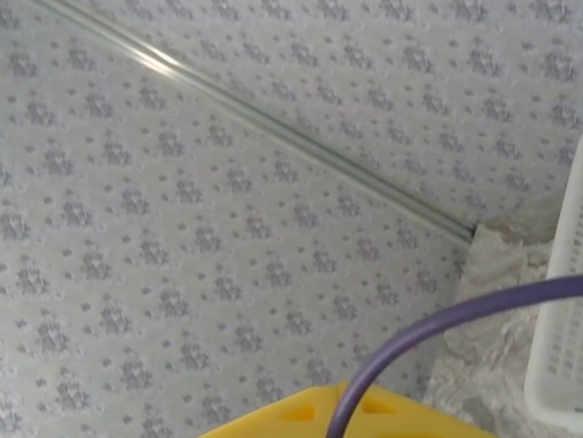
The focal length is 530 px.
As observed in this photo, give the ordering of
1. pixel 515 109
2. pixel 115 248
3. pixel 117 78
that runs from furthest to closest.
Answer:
1. pixel 117 78
2. pixel 115 248
3. pixel 515 109

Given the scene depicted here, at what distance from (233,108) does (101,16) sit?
260 mm

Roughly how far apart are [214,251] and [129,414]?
10.63 inches

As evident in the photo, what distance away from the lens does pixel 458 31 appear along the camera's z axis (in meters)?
0.600

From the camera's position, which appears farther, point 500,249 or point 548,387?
point 500,249

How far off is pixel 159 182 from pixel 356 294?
1.256ft

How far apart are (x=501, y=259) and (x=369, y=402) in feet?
2.629

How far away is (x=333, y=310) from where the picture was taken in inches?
35.46

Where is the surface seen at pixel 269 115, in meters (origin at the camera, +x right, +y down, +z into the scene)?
(-0.037, -0.184, 0.937)

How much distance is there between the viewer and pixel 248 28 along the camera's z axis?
765mm

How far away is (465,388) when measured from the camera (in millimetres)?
740

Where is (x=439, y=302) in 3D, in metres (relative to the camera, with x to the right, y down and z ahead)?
(0.275, 0.155, 0.961)

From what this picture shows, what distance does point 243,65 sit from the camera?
85.1cm

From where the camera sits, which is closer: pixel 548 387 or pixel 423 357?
pixel 548 387

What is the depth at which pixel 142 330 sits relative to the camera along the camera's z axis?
2.665 ft

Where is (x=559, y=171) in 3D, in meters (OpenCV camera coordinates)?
(0.393, -0.069, 0.740)

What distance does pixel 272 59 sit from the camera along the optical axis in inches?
31.73

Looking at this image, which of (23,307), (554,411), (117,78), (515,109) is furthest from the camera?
(117,78)

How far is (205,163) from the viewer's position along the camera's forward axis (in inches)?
35.65

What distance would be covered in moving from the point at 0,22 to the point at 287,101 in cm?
47.7

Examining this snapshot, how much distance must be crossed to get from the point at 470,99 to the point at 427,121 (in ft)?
0.299

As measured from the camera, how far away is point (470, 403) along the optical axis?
71.2 cm

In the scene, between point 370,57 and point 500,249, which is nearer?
point 370,57
